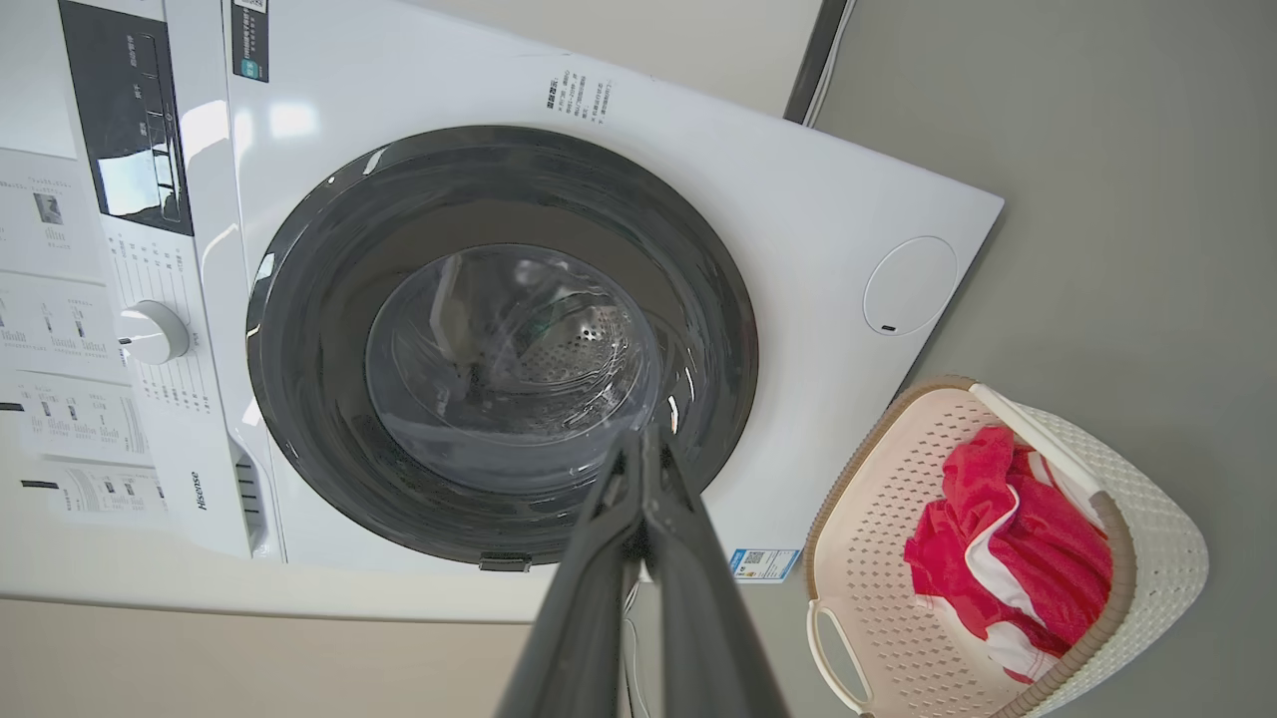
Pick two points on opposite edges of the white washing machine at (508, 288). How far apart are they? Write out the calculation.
Actual size ≈ 86.8 cm
Opposite edges: (116, 279), (949, 299)
Size in the image = √((949 − 116)² + (299 − 279)²) = 833 px
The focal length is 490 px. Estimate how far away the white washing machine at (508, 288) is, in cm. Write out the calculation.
Depth = focal length × actual size ÷ size in the image = 490 × 86.8 ÷ 833 = 51.1 cm
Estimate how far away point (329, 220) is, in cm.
40.2
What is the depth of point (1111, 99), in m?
0.432
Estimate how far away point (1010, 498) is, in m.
0.401
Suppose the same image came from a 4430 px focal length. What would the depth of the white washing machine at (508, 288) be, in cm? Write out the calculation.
Depth = focal length × actual size ÷ size in the image = 4430 × 86.8 ÷ 833 = 461.6 cm
